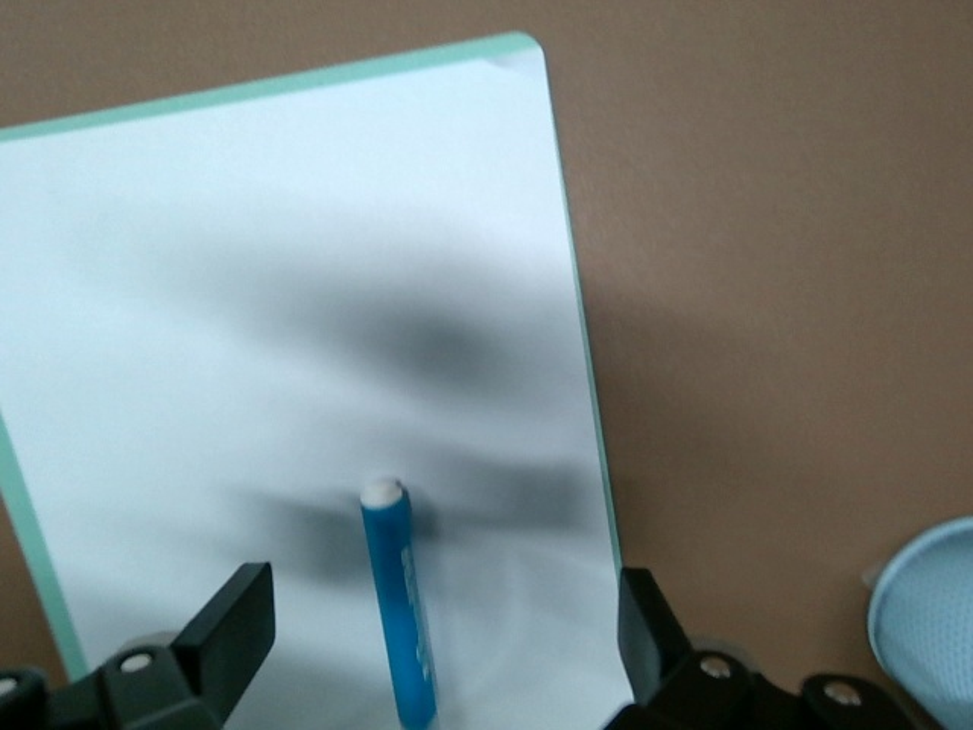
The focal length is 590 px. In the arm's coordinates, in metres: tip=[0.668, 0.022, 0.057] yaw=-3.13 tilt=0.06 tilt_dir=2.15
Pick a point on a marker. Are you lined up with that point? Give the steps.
Marker: at (400, 610)
Spot straight below the gripper: (454, 501)
Error right in the picture ~ -0.021 m
Error up in the picture ~ -0.038 m
Picture right, in the arm's axes = (cos(yaw), sin(yaw)) = (cos(-3.13), sin(-3.13)) = (-1.000, -0.012)
Picture up, in the arm's axes = (-sin(yaw), cos(yaw)) = (0.012, -1.000)
Move = error right * picture right + error up * picture up = -0.021 * (-1.000, -0.012) + (-0.038) * (0.012, -1.000) = (0.021, 0.038) m
New position = tip + move = (0.668, 0.022) + (0.021, 0.038) = (0.689, 0.060) m
Distance to move = sqrt(0.021**2 + 0.038**2) = 0.043 m
Lined up (within 0.02 m)? 0.043 >= 0.02, so no
